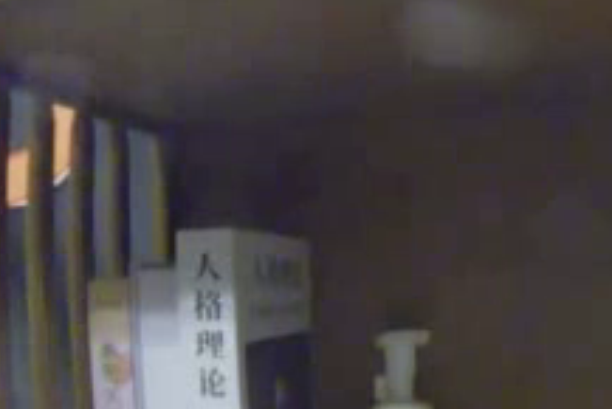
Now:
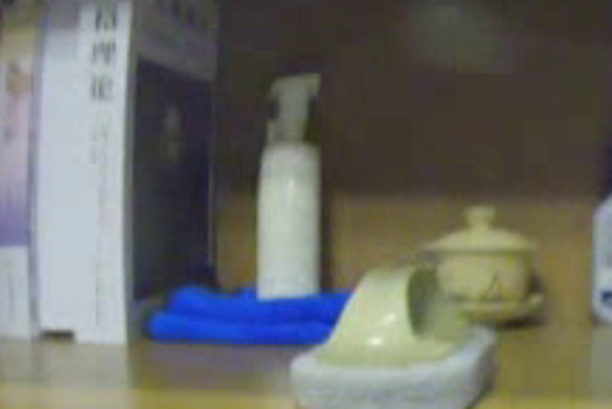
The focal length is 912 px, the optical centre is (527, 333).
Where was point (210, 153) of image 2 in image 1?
out of view
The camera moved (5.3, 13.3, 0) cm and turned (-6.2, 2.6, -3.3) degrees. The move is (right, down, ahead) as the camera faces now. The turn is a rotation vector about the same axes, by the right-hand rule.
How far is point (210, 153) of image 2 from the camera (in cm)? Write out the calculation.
Same point in image 1: out of view, so can't triangulate
Estimated depth ≈ 65.3 cm
